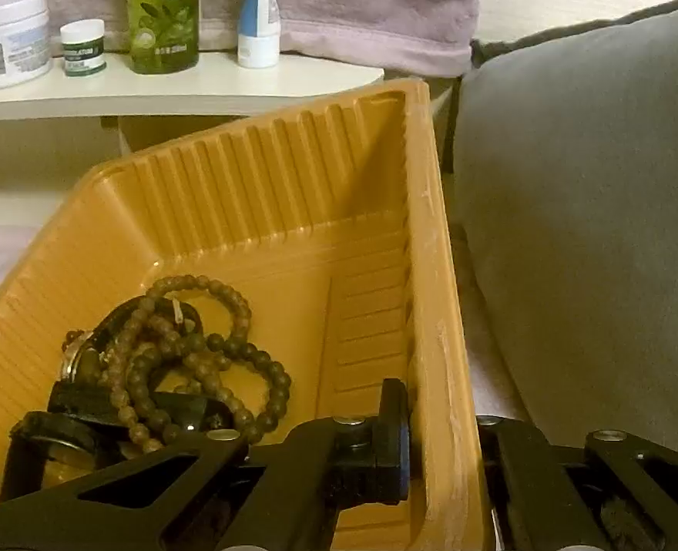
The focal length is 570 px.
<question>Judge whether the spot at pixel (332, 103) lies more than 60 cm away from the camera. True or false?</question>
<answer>False</answer>
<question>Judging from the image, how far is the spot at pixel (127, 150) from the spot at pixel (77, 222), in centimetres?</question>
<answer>7.3 cm</answer>
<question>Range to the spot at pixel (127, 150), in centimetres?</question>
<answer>35.0 cm</answer>
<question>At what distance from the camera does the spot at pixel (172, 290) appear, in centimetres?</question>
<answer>30.6 cm</answer>
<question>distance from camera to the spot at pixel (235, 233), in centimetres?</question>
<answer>33.5 cm</answer>
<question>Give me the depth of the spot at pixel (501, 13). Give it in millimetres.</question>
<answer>407 mm</answer>
